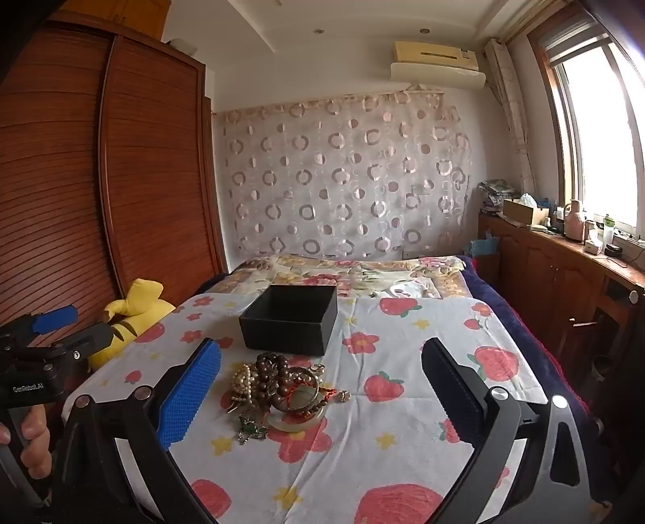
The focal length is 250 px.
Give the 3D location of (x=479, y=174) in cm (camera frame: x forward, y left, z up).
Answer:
(179.9, -144.1, 88.8)

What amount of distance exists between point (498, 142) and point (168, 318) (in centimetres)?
266.6

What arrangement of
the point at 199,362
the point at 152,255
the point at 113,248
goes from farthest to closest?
the point at 152,255 > the point at 113,248 > the point at 199,362

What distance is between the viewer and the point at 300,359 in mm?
340

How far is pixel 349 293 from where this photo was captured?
114.7 centimetres

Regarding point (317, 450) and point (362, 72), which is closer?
point (317, 450)

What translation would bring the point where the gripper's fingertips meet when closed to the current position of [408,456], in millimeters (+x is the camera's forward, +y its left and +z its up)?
(48, -81, -139)

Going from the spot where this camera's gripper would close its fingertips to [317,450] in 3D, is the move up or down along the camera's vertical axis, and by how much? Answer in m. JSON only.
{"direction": "down", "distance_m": 0.139}

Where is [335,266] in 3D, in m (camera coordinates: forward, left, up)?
(1.516, -0.085, 0.034)

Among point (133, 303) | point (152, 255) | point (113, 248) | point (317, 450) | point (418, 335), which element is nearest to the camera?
point (317, 450)

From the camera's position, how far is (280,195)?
217.8 centimetres

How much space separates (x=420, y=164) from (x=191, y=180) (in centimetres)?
176.6

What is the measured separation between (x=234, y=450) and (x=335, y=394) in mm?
136

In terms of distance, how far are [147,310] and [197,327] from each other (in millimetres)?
413

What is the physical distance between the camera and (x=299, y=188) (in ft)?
7.00

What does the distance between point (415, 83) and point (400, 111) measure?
0.36 m

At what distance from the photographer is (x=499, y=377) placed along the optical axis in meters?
0.24

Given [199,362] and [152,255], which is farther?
[152,255]

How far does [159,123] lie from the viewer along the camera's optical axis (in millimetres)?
841

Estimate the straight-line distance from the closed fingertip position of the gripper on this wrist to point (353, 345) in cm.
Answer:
24.7

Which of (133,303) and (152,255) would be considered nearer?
(133,303)

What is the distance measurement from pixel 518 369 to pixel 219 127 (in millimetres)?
2693

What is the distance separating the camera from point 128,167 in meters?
0.72

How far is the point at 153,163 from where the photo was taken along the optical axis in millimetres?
869

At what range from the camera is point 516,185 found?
160.4 centimetres

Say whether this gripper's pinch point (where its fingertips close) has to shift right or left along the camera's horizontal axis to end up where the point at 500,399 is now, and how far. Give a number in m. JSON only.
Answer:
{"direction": "right", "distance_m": 0.055}

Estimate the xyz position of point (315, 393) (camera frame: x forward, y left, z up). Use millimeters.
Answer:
(252, 7, -134)
